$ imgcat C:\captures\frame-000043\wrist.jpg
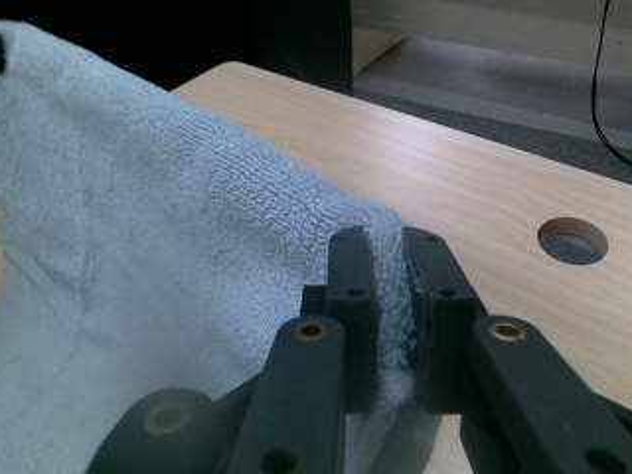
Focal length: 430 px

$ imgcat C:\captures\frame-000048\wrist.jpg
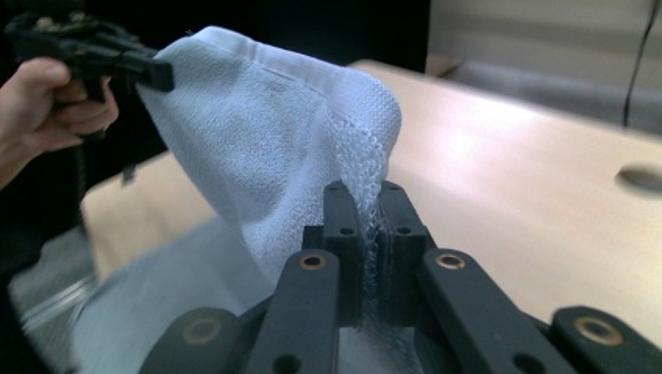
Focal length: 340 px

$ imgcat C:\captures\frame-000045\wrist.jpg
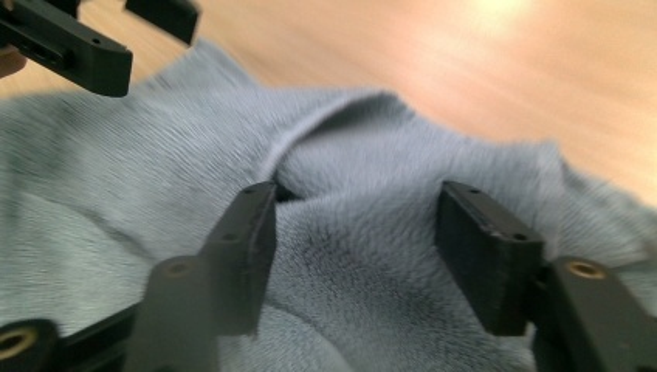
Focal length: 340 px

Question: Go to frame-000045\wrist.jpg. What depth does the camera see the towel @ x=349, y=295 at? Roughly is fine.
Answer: I'd say 10 centimeters.

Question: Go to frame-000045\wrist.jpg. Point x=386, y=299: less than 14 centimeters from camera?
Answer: yes

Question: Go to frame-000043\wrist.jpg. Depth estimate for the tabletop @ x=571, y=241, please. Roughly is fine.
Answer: About 32 centimeters from the camera.

